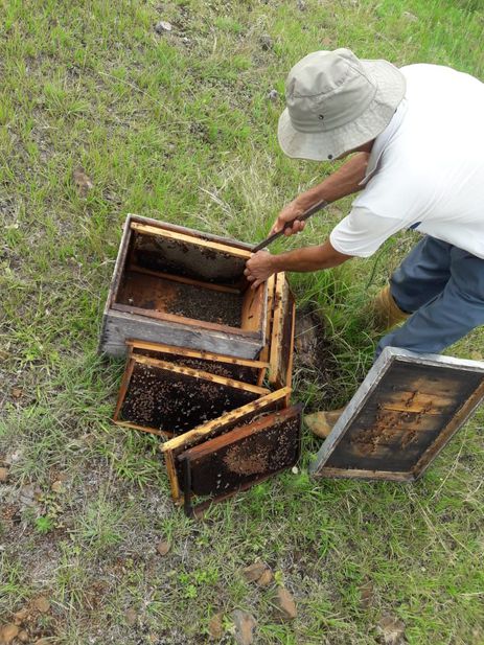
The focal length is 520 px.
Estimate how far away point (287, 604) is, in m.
2.670
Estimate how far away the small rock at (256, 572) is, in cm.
275.0
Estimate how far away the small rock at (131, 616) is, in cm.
248.4
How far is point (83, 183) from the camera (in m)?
3.725
